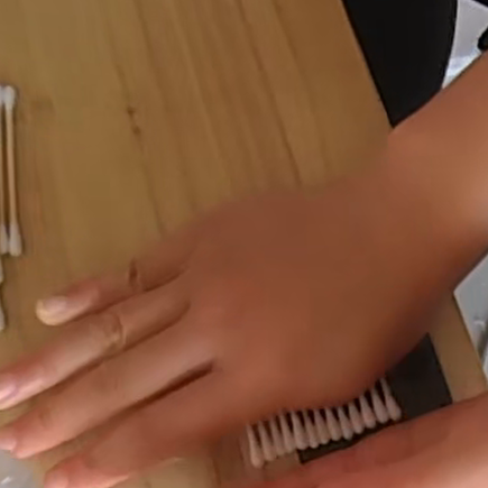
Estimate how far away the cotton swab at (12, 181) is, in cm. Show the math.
Edges: (8, 85), (15, 257)
Actual span ≈ 6.8 cm
Apparent span = sqrt((15 - 8)^2 + (257 - 85)^2) = 172 px
Focal length ≈ 820 px
Distance = focal length * actual span / apparent span = 820 * 6.8 / 172 = 32.4 cm
